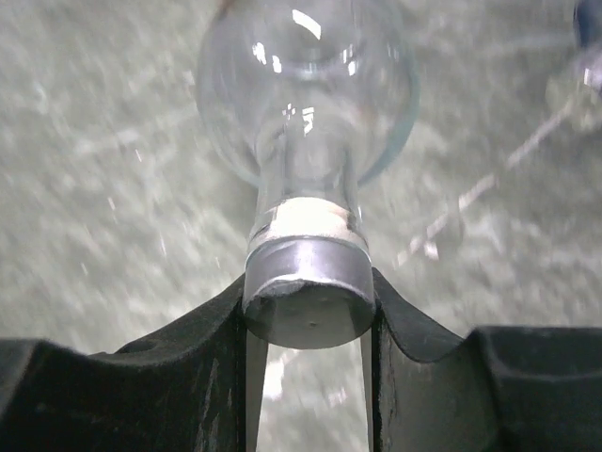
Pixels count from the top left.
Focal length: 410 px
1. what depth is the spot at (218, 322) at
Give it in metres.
0.090 metres
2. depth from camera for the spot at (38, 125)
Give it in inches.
11.8 inches
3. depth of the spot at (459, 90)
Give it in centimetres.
27.3 centimetres
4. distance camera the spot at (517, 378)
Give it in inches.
1.2 inches
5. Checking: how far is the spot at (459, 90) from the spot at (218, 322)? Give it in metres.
0.251 metres
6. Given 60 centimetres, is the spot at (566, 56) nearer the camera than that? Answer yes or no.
Yes
